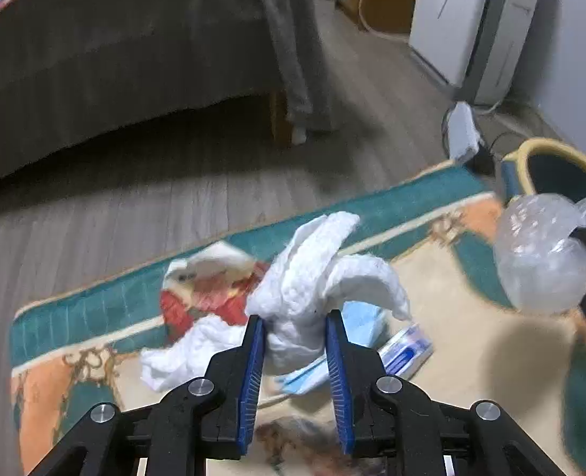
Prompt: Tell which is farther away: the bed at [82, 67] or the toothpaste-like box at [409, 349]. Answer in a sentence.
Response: The bed is the more distant one.

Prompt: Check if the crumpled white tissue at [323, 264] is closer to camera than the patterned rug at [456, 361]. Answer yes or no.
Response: yes

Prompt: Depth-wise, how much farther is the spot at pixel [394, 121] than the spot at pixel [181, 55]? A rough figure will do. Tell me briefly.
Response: Estimated 0.30 m.

